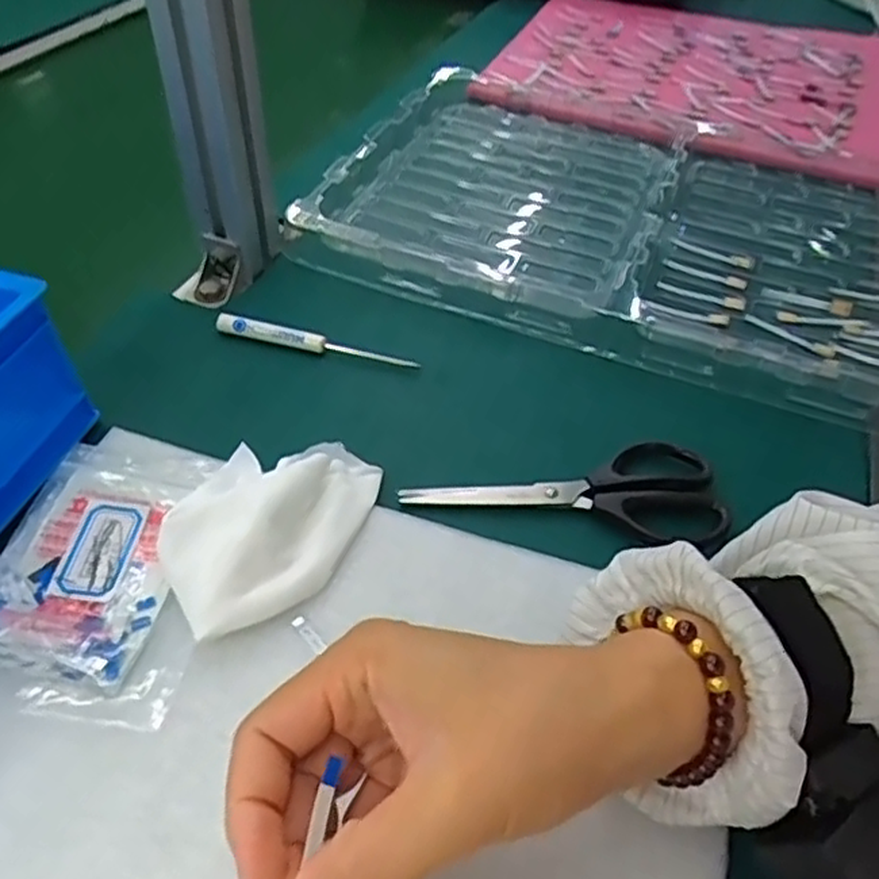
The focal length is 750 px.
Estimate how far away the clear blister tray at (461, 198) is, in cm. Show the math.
Edge pixels: (285, 209), (640, 313)
Physical span parallel to the image plane ≈ 29.7 cm
Apparent span = √((640 - 285)² + (313 - 209)²) = 370 px
Distance from the camera = focal length · physical span / apparent span = 750 · 29.7 / 370 = 60.2 cm
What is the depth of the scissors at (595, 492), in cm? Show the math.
Edge pixels: (400, 490), (724, 538)
Physical span parallel to the image plane ≈ 17.5 cm
Apparent span = √((724 - 400)² + (538 - 490)²) = 328 px
Distance from the camera = focal length · physical span / apparent span = 750 · 17.5 / 328 = 40.0 cm
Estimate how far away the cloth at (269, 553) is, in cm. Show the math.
Edge pixels: (194, 639), (379, 467)
Physical span parallel to the image plane ≈ 11.7 cm
Apparent span = √((379 - 194)² + (639 - 467)²) = 253 px
Distance from the camera = focal length · physical span / apparent span = 750 · 11.7 / 253 = 34.7 cm
